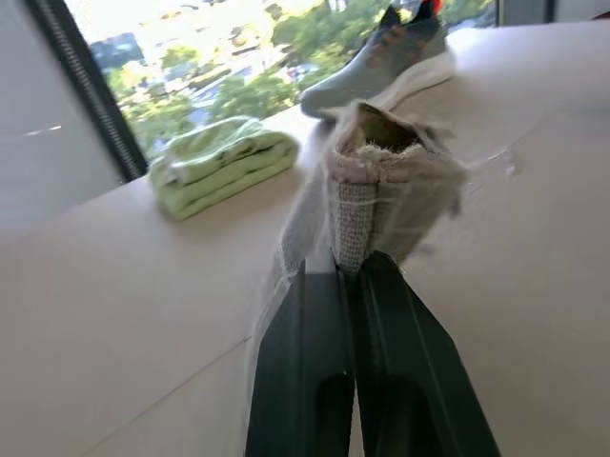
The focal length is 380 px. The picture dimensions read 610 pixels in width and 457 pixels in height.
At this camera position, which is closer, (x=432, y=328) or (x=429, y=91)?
(x=432, y=328)

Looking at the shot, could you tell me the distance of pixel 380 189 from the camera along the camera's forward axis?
71mm

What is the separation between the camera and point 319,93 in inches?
18.28

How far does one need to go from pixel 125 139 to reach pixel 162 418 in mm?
774

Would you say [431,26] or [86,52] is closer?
[431,26]

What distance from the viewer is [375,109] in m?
0.086

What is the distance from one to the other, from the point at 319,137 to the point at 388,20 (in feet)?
0.600

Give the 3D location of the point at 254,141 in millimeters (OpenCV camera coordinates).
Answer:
(-53, -95, 399)

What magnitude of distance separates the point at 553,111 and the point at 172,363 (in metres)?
0.406

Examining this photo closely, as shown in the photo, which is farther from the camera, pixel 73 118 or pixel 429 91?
pixel 73 118

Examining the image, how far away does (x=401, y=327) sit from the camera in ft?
0.212

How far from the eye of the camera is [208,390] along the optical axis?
202mm

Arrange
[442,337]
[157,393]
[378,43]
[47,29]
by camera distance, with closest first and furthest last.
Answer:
[442,337] → [157,393] → [378,43] → [47,29]

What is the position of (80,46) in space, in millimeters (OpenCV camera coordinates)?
(-461, -382, 765)

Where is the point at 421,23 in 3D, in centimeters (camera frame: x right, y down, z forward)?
(14.9, -26.7, 47.6)

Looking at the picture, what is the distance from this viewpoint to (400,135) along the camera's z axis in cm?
8.4

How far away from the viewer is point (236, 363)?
21.3cm

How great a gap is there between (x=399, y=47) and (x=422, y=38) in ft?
0.122

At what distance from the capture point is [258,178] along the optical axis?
1.345ft

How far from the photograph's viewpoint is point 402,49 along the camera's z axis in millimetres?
466

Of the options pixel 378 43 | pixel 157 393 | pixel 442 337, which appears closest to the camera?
pixel 442 337

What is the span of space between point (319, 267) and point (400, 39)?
47.7 centimetres

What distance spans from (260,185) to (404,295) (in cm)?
34.9
